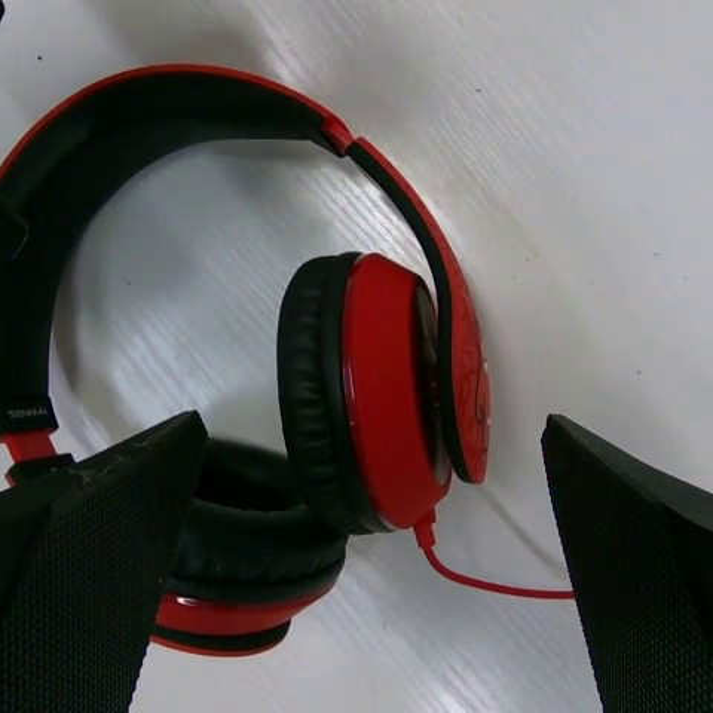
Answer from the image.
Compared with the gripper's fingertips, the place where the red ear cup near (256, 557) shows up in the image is lower.
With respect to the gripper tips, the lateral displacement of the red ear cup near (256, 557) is 3.4 centimetres to the left.
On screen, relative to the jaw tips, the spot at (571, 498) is lower.
